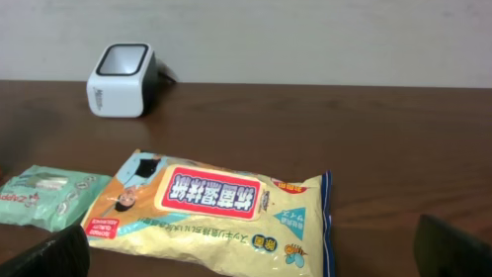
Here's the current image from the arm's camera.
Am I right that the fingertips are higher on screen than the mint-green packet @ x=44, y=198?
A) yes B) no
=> B
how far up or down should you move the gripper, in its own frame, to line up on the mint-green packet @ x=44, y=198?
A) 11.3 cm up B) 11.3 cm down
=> B
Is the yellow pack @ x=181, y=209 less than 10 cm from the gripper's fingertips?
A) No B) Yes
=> A
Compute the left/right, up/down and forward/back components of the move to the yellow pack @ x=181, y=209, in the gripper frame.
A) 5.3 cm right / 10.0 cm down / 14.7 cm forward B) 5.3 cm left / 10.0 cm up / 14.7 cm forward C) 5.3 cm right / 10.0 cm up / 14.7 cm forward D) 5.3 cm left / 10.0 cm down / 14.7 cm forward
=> D
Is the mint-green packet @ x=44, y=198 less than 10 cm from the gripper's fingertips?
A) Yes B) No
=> B
